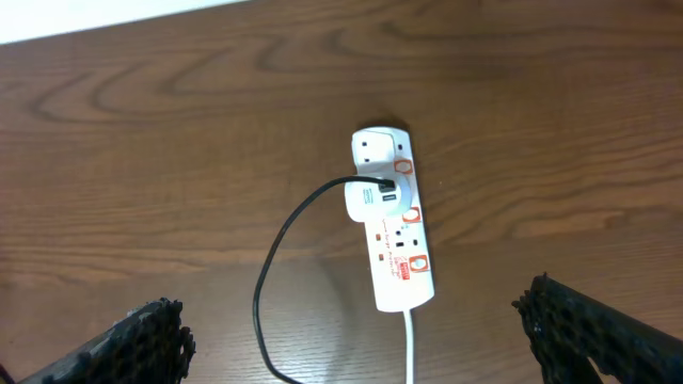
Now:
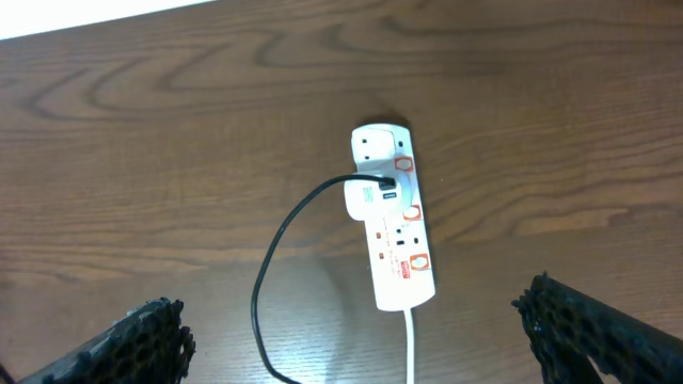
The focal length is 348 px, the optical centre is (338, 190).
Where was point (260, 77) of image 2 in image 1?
[262, 81]
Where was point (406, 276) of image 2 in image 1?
[405, 278]
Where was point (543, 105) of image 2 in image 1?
[540, 109]
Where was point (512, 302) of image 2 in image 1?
[512, 303]
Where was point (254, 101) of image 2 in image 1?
[256, 105]
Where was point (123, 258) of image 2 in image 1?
[125, 260]
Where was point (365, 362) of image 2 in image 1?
[365, 363]
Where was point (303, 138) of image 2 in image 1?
[304, 141]
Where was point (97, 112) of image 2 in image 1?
[100, 115]
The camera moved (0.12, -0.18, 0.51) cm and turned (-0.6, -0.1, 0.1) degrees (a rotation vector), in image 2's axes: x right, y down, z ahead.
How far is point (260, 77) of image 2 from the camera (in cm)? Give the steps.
In image 1: (262, 81)
Lens distortion: small
Corrected for the turn = (262, 81) rotated by (0.6, 0.1, -0.1) degrees = (262, 77)
Parallax in x = 262 - 260 = 2 px, too small to triangulate
Estimated depth ≈ 44.4 cm
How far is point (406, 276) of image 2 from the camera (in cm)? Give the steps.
In image 1: (405, 278)
Lens distortion: small
Corrected for the turn = (405, 278) rotated by (0.6, 0.1, -0.1) degrees = (406, 274)
Parallax in y = 274 - 276 = -2 px, too small to triangulate
Estimated depth ≈ 37.4 cm
